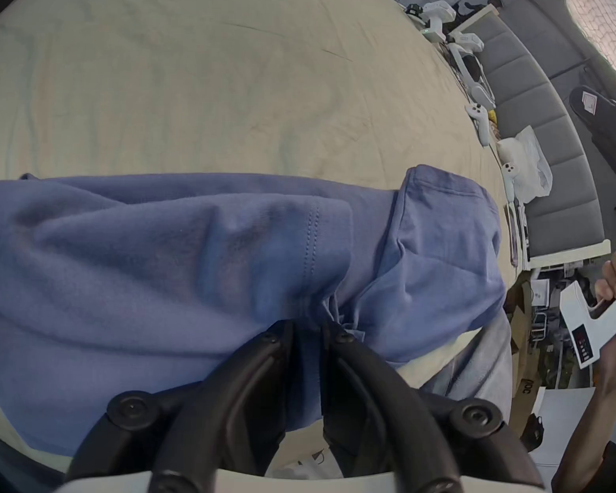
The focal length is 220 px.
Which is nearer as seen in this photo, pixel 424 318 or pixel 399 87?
pixel 424 318

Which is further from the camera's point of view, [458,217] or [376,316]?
[458,217]

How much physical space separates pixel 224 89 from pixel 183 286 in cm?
13.3

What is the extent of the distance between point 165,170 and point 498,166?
0.783 metres

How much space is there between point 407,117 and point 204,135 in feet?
0.803

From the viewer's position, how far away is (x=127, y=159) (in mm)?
92

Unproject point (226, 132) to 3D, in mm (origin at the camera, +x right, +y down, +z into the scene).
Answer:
(-52, -71, 124)

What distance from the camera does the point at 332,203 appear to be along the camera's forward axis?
0.393ft

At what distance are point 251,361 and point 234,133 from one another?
0.128 metres

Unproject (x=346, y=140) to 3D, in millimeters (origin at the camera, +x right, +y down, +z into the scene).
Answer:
(33, -89, 172)

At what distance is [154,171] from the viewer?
101 millimetres

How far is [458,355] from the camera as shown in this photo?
0.890ft

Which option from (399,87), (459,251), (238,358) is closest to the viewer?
(238,358)

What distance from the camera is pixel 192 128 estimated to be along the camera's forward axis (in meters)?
0.113

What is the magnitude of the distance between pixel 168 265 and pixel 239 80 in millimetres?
139

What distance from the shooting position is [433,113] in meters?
0.287

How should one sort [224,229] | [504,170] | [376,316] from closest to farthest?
[224,229], [376,316], [504,170]

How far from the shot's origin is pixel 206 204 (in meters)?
0.101

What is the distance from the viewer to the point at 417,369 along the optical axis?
0.174 metres

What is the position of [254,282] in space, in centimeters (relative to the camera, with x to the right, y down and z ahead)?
(-2.7, 1.8, 11.2)

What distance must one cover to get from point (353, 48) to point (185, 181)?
0.279m

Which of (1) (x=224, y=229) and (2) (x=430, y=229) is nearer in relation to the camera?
(1) (x=224, y=229)

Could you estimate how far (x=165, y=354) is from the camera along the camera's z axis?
0.291 feet
